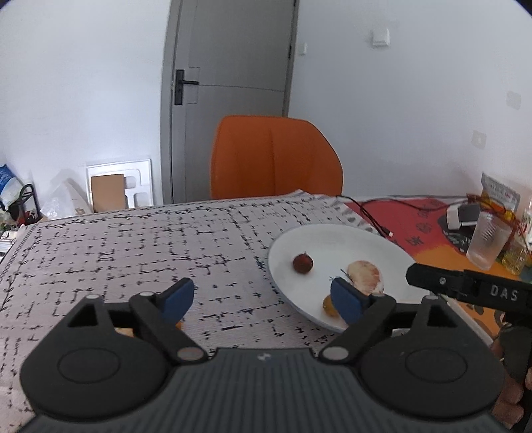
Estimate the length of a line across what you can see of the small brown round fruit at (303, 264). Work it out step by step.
Real span ≈ 2.5 cm
Opposite edges: (296, 256), (309, 271)
Span in pixels = √((309 - 296)² + (271 - 256)²) = 20 px
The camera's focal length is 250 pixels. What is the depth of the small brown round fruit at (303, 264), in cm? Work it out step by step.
Depth = focal length × real span / span in pixels = 250 × 2.5 / 20 = 31.2 cm
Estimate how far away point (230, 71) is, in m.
1.39
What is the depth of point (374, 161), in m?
1.02
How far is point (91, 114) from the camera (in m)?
1.17
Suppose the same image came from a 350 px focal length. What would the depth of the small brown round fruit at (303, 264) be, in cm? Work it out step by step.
Depth = focal length × real span / span in pixels = 350 × 2.5 / 20 = 43.8 cm
